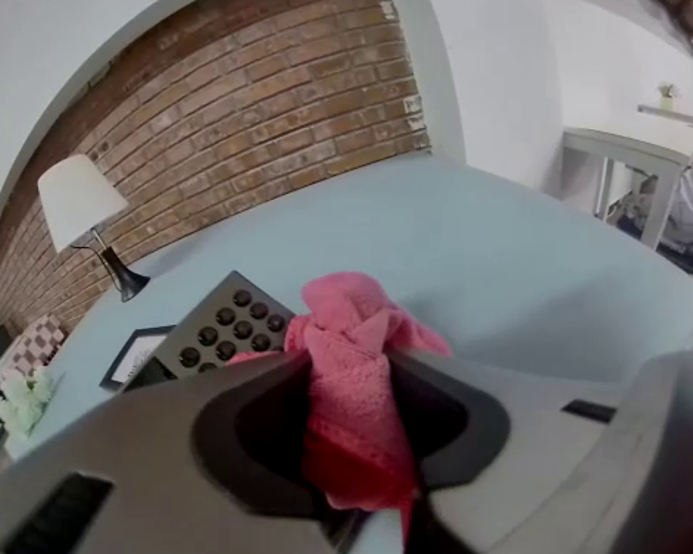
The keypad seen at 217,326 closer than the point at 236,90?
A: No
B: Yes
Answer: B
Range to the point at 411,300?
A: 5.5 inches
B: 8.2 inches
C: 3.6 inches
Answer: B
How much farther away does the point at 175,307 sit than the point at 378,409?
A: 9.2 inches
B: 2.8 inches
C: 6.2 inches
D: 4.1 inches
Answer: A
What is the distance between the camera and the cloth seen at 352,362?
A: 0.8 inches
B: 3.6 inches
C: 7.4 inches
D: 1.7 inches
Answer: B
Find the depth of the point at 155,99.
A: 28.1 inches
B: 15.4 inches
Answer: B
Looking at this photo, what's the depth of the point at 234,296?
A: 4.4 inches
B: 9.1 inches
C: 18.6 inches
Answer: A
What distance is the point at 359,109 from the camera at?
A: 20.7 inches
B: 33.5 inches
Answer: A
